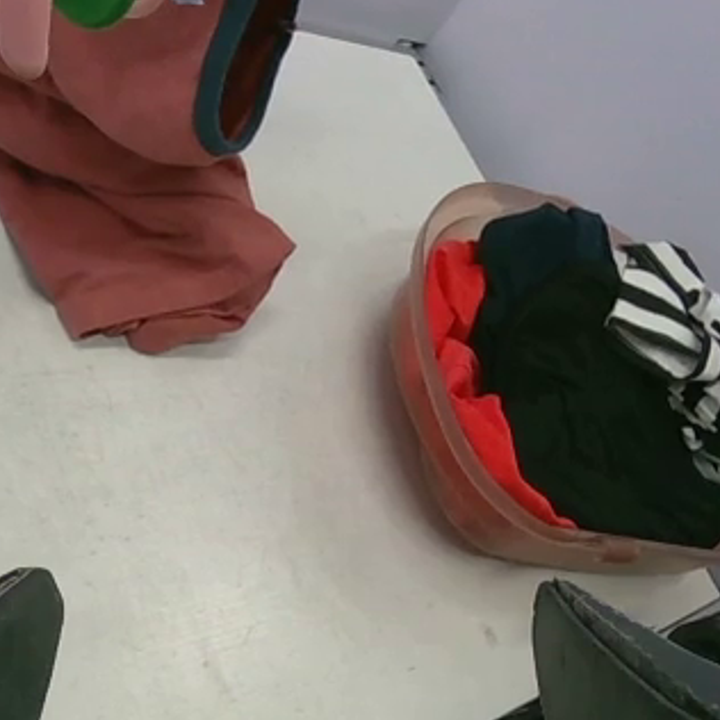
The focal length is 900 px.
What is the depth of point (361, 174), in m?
0.863
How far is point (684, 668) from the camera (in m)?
0.101
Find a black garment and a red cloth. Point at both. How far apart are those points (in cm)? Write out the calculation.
Black garment: pixel (593, 424), depth ≈ 70.3 cm
Red cloth: pixel (456, 279), depth ≈ 71.0 cm
Offset in the image plane ≈ 15.7 cm
Depth offset = 71.0 - 70.3 = 0.7 cm
Distance = √(offset in the image plane² + depth offset²) = √(15.7² + 0.7²) = 15.7 cm
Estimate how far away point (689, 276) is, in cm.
81.4
